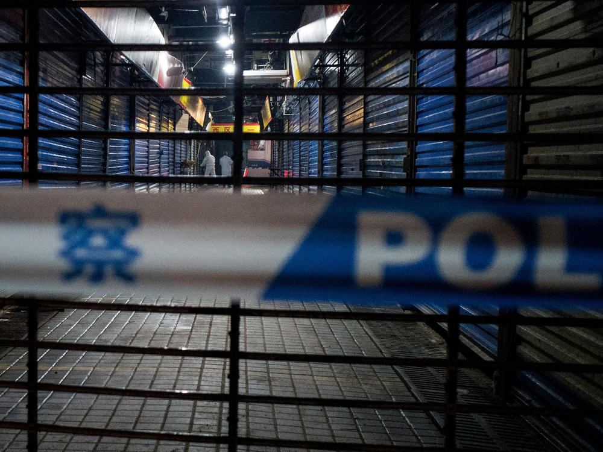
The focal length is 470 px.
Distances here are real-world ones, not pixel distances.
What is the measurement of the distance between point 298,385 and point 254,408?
651mm

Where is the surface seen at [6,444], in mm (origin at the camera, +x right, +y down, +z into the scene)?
(-2286, 1696, 3625)

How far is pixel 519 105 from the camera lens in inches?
176

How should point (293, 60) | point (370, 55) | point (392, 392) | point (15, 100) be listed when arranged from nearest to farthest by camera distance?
1. point (392, 392)
2. point (15, 100)
3. point (370, 55)
4. point (293, 60)

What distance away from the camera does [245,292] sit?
220 cm

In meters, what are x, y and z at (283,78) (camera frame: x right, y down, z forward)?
(-0.61, -4.95, 15.61)

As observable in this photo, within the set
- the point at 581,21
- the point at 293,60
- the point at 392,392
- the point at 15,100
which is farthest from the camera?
the point at 293,60

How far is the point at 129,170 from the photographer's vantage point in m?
13.1

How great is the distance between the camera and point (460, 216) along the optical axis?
224 cm

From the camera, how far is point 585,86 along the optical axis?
251 centimetres

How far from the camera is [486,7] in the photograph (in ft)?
17.3

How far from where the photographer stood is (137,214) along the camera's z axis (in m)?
2.25

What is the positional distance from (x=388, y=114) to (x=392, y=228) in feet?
21.3

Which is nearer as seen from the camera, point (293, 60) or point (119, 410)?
point (119, 410)

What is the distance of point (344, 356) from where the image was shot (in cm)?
260

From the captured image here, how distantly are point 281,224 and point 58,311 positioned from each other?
255 inches

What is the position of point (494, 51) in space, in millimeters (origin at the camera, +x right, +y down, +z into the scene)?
(2130, -1930, 5164)

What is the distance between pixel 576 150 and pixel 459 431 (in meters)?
2.56

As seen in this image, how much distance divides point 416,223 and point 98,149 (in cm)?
1012

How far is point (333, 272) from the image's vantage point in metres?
2.20

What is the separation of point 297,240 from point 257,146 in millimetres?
47409

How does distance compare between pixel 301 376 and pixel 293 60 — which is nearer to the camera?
pixel 301 376

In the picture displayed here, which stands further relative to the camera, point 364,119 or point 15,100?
point 364,119
